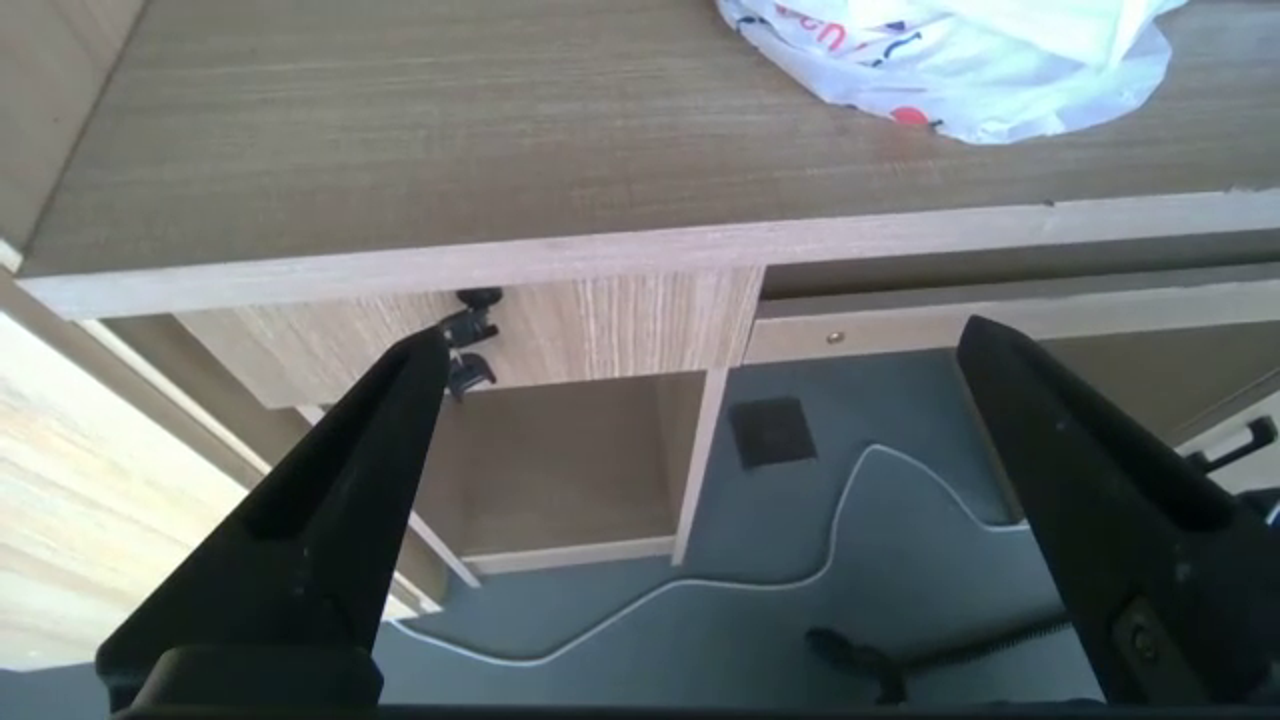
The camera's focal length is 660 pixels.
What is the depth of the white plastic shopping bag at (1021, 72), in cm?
28.9
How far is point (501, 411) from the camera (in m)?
0.91
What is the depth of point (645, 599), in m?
0.92
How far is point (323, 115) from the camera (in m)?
0.30
